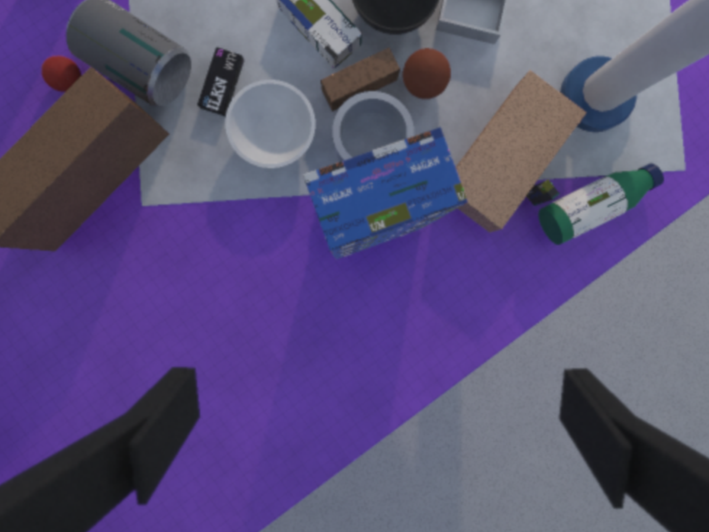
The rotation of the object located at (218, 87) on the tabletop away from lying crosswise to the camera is 73°.
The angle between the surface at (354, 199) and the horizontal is 0°.
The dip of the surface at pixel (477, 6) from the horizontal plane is 0°.
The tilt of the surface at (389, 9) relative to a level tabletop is 0°.
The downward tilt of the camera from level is 89°.
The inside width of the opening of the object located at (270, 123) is 92 millimeters.
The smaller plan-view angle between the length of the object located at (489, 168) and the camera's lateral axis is 53°.
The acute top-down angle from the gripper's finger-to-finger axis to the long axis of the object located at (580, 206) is 26°.
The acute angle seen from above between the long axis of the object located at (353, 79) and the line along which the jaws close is 27°.
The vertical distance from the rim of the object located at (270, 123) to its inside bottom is 34 millimeters.
